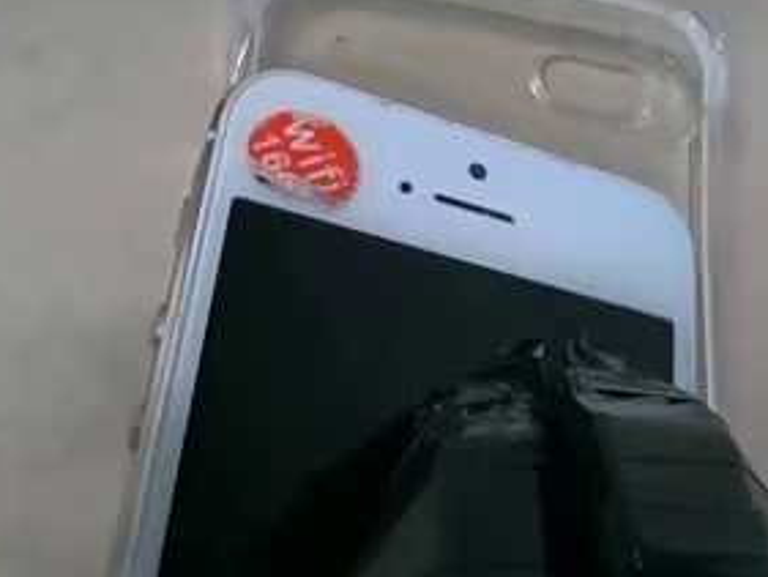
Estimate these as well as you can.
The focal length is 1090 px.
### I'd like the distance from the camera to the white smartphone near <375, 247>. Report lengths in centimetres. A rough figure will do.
11

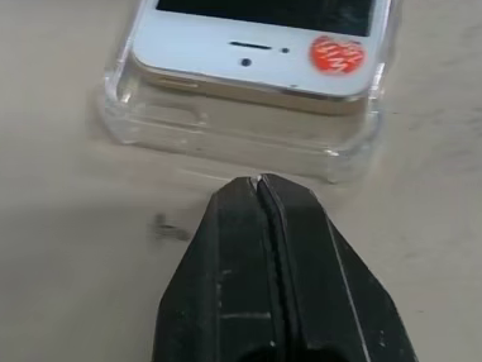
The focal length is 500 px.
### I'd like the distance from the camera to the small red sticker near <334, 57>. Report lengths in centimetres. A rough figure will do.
11

